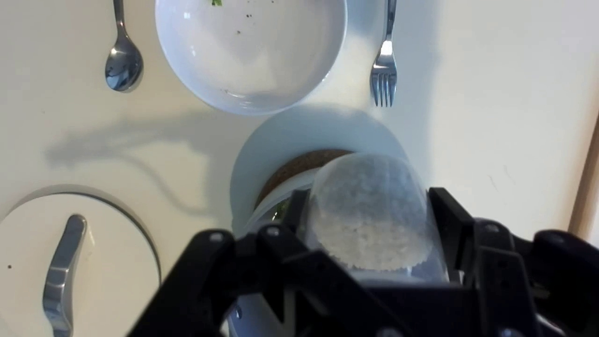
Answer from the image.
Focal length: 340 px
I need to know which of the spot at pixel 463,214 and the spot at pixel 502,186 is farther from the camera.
the spot at pixel 502,186
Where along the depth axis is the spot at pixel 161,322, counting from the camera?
about 8.0 centimetres
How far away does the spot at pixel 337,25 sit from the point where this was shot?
about 33.1 centimetres
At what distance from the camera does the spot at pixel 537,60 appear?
about 37.4 centimetres
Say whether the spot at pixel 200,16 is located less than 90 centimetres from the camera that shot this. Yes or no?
yes
